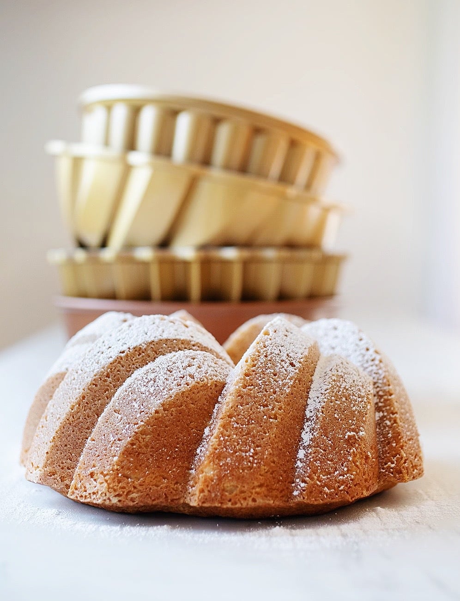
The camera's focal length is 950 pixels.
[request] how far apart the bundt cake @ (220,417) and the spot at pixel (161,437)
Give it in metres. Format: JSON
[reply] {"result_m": 0.036}
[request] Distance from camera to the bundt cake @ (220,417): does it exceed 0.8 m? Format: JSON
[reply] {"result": false}
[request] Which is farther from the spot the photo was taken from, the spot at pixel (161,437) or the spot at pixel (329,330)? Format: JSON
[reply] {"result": "spot at pixel (329,330)"}
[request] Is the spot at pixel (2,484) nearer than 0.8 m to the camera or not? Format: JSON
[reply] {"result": true}
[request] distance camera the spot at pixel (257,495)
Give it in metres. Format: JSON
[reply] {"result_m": 0.528}
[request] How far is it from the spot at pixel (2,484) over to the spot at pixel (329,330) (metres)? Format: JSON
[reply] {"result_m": 0.235}
